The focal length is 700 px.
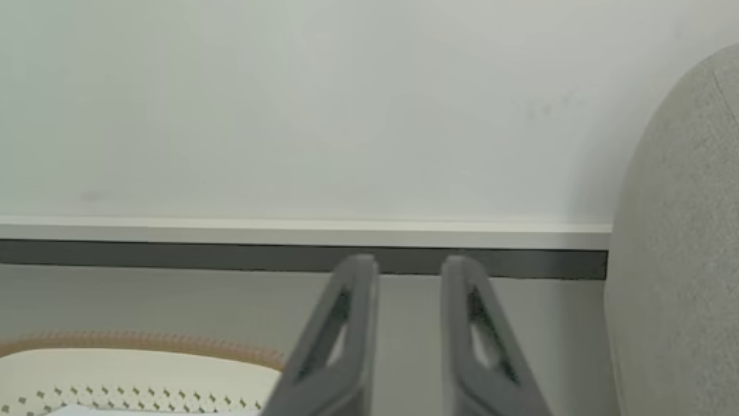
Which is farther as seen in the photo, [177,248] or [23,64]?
[177,248]

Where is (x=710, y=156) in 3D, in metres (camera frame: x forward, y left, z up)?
(0.368, -0.187, 0.029)

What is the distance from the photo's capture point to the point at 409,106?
652 millimetres

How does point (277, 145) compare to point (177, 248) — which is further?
point (177, 248)

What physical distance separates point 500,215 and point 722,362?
42.4 centimetres

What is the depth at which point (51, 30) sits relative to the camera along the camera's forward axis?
26.22 inches

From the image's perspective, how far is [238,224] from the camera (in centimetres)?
76.4

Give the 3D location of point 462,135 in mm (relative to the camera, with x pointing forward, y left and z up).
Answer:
(659, -89, 70)

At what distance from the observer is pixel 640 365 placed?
39.8 centimetres

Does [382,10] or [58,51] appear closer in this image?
[382,10]

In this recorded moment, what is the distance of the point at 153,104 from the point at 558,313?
45.9cm

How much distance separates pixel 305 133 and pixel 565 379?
0.345m

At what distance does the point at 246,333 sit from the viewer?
0.721 metres

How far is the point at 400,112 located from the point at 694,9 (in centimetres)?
27.0

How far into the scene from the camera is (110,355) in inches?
21.01

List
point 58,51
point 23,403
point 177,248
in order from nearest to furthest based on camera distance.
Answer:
1. point 23,403
2. point 58,51
3. point 177,248

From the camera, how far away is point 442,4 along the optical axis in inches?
23.18

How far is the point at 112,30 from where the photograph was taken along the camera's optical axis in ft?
2.149

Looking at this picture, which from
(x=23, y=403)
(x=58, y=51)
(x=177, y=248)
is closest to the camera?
(x=23, y=403)

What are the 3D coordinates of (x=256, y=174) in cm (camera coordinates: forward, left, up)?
(72.8, 11.7, 3.5)

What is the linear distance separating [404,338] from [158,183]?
0.311 m

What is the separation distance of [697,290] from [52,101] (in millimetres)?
630

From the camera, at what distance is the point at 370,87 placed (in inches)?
25.44
